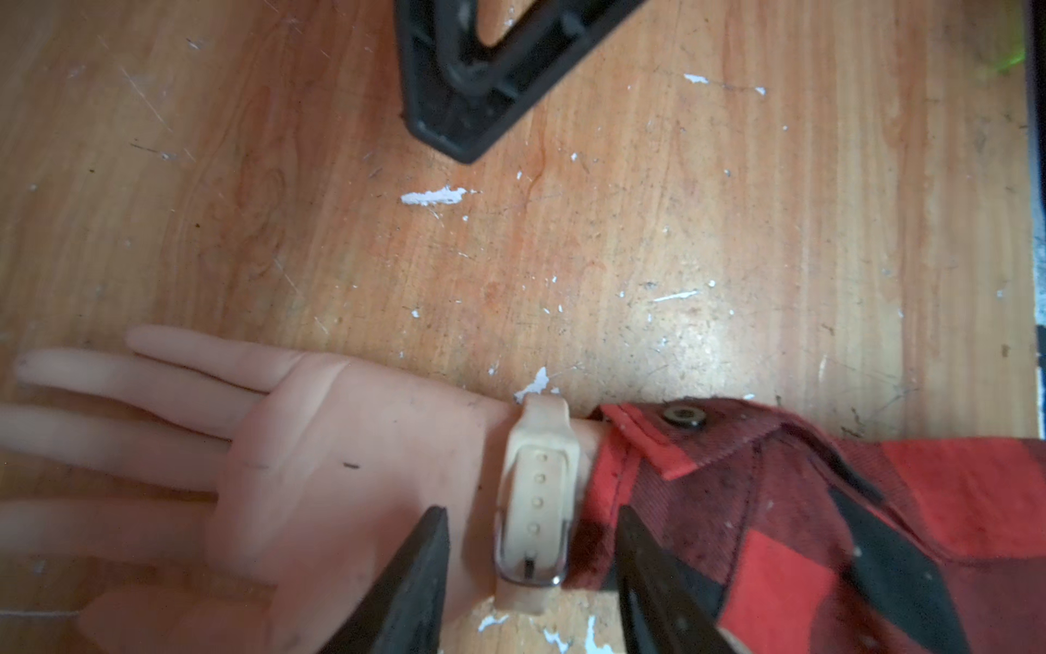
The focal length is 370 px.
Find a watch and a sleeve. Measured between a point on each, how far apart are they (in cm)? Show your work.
Watch: pixel (534, 504), depth: about 10.2 cm
Sleeve: pixel (793, 538), depth: about 10.3 cm
Difference in the image plane: about 7.4 cm
Depth difference = 10.3 - 10.2 = 0.1 cm
Straight-line distance = sqrt(difference in the image plane^2 + depth difference^2) = sqrt(7.4^2 + 0.1^2) = 7.4 cm
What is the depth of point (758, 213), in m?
0.176
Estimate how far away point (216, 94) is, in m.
0.163
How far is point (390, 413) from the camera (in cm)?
12.5
